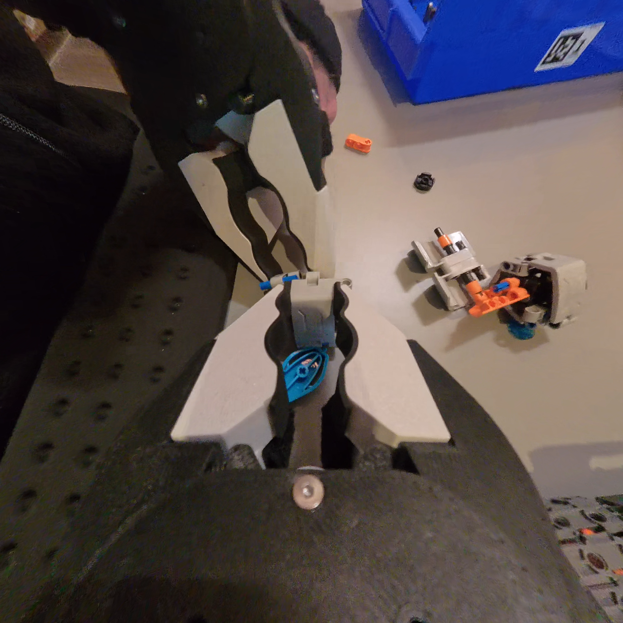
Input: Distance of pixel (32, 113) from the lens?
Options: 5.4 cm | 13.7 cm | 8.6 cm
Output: 13.7 cm
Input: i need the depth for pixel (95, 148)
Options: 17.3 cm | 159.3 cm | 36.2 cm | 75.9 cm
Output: 17.3 cm
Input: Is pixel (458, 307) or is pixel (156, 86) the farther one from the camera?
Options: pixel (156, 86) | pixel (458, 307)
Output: pixel (458, 307)
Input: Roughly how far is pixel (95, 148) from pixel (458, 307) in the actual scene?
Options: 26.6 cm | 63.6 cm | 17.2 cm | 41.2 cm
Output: 26.6 cm
